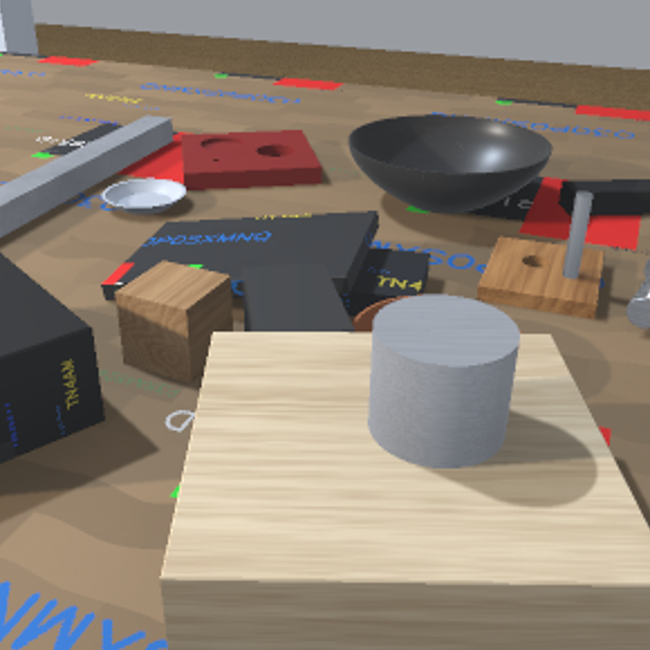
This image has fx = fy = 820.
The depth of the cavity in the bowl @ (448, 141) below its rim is 0.04 metres.
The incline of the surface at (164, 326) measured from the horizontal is 90°.
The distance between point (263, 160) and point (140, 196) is 0.09 metres.
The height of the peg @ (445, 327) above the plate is 0.03 metres.
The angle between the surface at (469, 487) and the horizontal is 0°.
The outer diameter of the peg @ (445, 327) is 0.04 metres.
